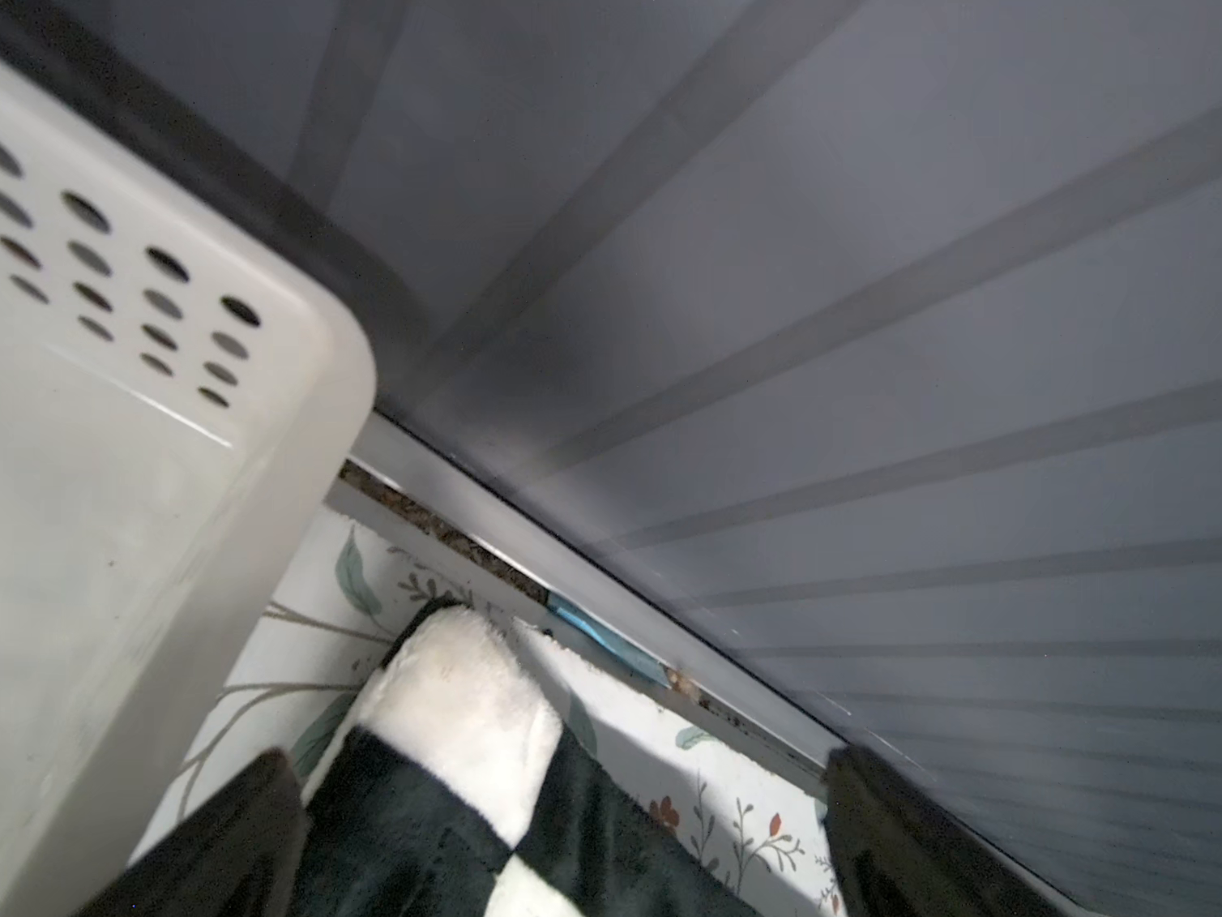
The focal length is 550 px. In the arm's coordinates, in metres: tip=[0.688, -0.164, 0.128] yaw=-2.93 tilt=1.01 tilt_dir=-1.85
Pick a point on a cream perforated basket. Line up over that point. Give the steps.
Cream perforated basket: pixel (74, 387)
Spot straight below the gripper: (378, 741)
Gap right in the picture ≈ -0.090 m
Gap up in the picture ≈ 0.083 m
Picture right, in the arm's axes = (cos(yaw), sin(yaw)) = (cos(-2.93), sin(-2.93)) = (-0.978, -0.210)
Picture up, in the arm's axes = (-sin(yaw), cos(yaw)) = (0.210, -0.978)
Move = gap right × picture right + gap up × picture up = -0.090 × (-0.978, -0.210) + 0.083 × (0.210, -0.978) = (0.105, -0.062) m
Goal = tip + move = (0.688, -0.164) + (0.105, -0.062) = (0.793, -0.226) m
Distance to move = √(0.105² + (-0.062)²) = 0.122 m
Lined up before moving (within 0.02 m)? 0.122 ≥ 0.02, so no
